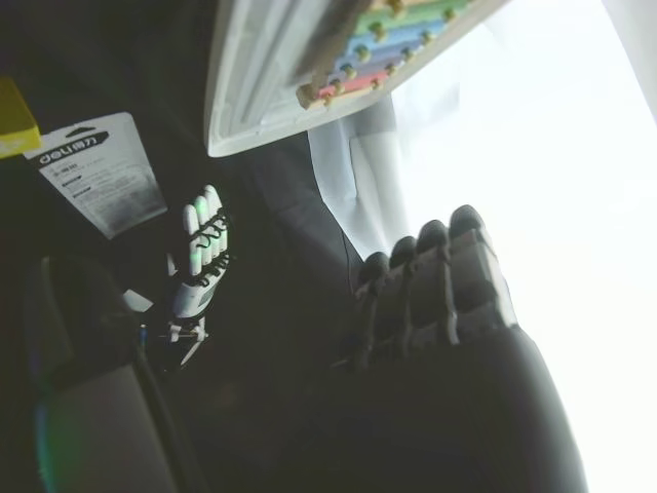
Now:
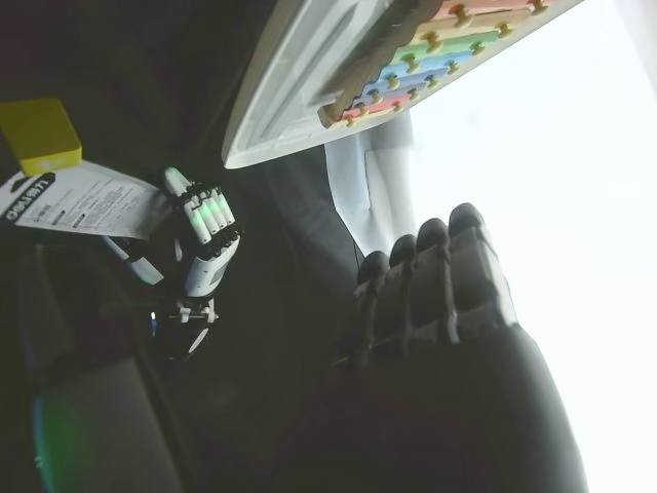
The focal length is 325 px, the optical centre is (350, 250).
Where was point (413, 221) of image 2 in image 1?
[402, 209]
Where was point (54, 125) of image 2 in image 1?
[6, 104]
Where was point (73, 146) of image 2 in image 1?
[26, 125]
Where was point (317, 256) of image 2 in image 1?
[307, 248]
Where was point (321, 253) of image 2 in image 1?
[311, 244]
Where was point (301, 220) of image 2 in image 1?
[289, 212]
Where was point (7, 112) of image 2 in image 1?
out of view
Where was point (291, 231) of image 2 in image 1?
[279, 224]
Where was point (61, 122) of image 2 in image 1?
[12, 101]
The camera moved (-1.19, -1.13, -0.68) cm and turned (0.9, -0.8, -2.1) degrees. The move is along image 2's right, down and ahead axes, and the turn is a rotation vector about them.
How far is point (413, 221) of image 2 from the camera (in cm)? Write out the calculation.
In image 1: (402, 209)
Lens distortion: small
With the camera's turn undone = (402, 209) rotated by (-0.9, 0.8, 2.1) degrees = (408, 216)
Disparity in x = 408 - 413 = -5 px, too small to triangulate
Depth by eye ≈ 55.8 cm
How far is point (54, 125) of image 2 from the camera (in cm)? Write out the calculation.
In image 1: (6, 104)
Lens distortion: too large to triangulate
Depth by eye ≈ 15.7 cm
